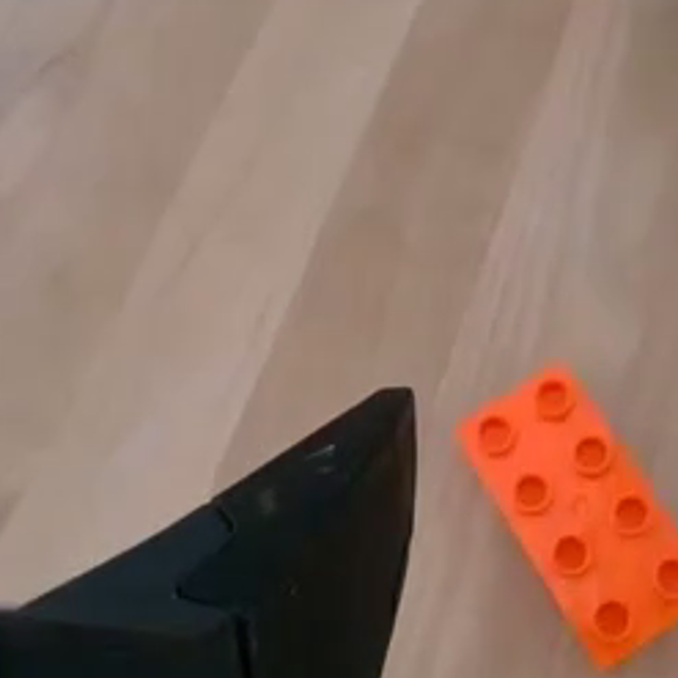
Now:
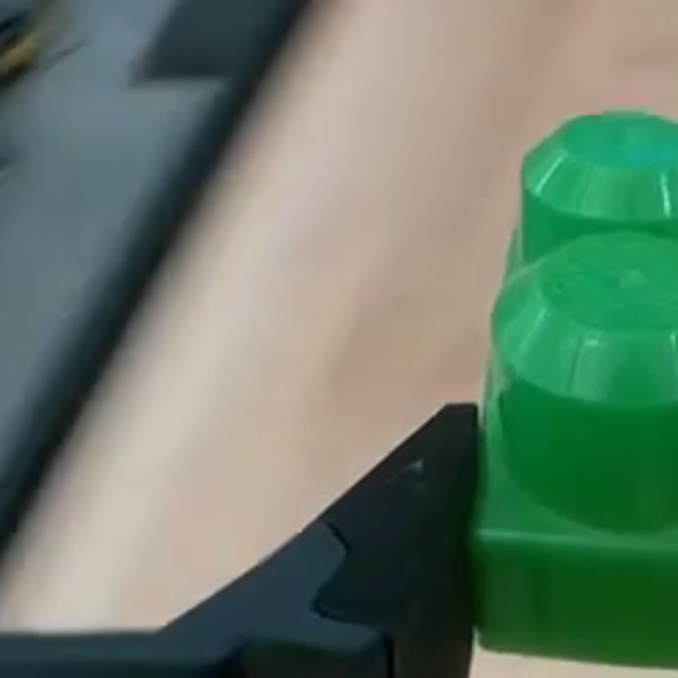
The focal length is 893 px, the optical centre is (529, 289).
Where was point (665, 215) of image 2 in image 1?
moved
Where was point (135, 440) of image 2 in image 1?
out of view
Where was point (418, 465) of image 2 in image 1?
on the gripper
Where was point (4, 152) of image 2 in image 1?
out of view
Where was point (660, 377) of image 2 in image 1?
moved
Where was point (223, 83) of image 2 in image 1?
out of view
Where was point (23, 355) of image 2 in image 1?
out of view
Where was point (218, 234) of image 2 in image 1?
out of view
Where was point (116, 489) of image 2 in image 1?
out of view
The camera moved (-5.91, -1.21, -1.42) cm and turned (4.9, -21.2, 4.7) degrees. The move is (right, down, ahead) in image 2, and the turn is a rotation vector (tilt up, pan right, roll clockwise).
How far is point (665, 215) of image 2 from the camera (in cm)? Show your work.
In image 1: it moved, so can't triangulate
Depth by eye ≈ 10.2 cm
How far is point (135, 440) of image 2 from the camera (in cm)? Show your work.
In image 1: out of view, so can't triangulate
Depth by eye ≈ 36.7 cm
